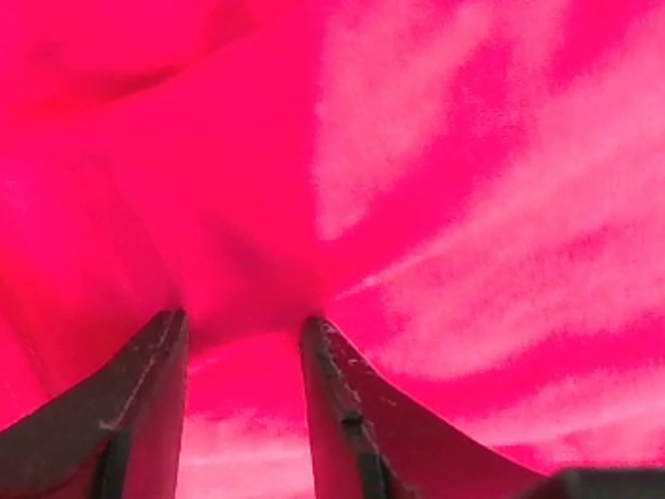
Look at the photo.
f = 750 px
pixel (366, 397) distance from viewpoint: 9.8 cm
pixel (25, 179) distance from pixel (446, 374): 9.6 cm
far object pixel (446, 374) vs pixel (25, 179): pixel (446, 374)
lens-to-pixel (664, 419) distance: 18.6 cm
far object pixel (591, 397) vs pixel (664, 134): pixel (591, 397)
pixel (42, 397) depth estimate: 15.5 cm
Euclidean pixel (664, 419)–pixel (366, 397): 11.7 cm
